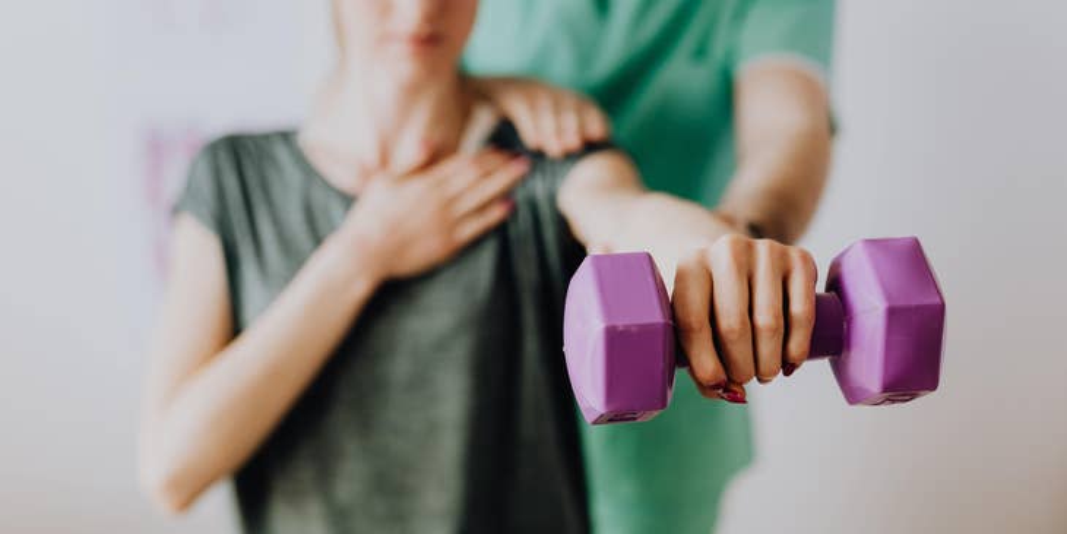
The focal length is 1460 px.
- Guess how far the purple dumbbell is from the lens.
- From the viewpoint of this photo, the purple dumbbell is 72.8 centimeters away.
- The purple dumbbell, length end to end?
- Based on the photo, the length of the purple dumbbell is estimated at 18.5 centimeters.
